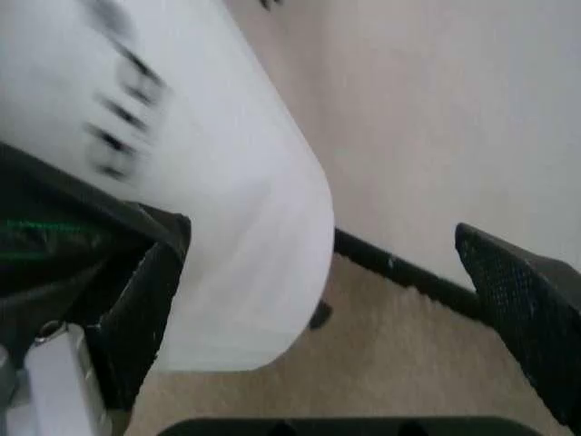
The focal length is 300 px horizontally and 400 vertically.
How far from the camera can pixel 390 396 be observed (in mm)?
483

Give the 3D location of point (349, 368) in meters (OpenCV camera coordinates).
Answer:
(0.109, 0.194, 0.514)

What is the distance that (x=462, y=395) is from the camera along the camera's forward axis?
1.539 ft

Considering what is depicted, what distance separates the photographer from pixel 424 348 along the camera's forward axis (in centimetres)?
51.1

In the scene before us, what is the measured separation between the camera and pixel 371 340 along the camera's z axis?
0.53 m

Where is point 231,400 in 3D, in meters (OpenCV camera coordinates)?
(-0.098, 0.234, 0.510)

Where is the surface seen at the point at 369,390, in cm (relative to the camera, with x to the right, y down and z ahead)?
(13.8, 21.4, 49.2)

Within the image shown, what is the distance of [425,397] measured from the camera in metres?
0.48

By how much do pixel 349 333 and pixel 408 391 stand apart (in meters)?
0.12

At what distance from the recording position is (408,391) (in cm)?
48.3

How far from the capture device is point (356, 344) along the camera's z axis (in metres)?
0.53

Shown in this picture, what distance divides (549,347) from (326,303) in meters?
0.51

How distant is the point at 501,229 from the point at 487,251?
1.137ft

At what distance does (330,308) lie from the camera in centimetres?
56.7

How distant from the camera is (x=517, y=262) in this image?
87mm
